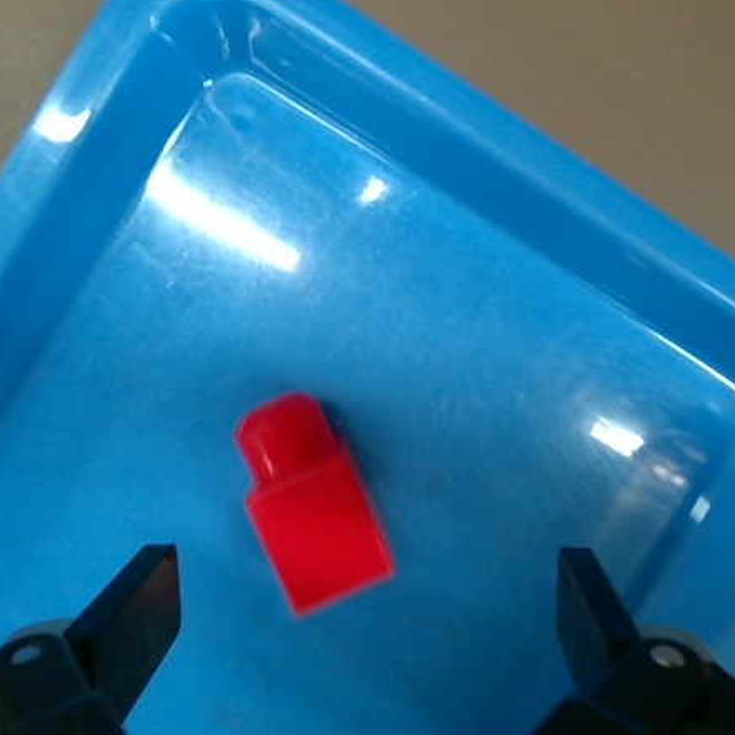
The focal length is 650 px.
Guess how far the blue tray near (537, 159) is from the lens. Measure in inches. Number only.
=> 7
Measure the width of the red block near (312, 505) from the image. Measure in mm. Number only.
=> 33
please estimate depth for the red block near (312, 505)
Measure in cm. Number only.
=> 18
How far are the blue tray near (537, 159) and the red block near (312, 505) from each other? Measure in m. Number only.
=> 0.12
